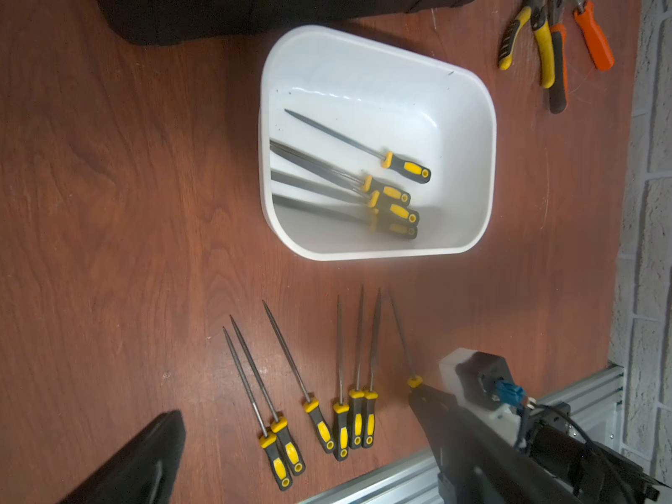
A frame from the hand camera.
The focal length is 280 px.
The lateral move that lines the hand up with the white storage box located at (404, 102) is ten centimetres right.
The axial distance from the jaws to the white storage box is twenty-nine centimetres.
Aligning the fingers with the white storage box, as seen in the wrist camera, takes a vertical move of nine centimetres up.
